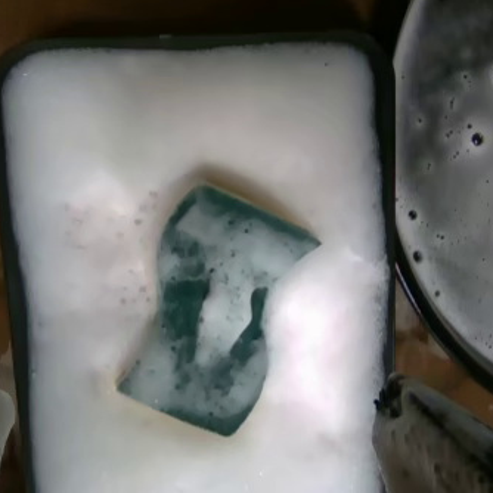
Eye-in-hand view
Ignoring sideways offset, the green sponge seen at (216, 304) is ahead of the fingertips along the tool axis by 5.1 inches.
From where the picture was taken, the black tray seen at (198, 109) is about 9.1 inches away.
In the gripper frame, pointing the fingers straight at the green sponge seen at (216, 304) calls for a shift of 0.6 inches to the right and 2.7 inches down.
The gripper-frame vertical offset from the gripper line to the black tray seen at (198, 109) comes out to 0.8 inches up.
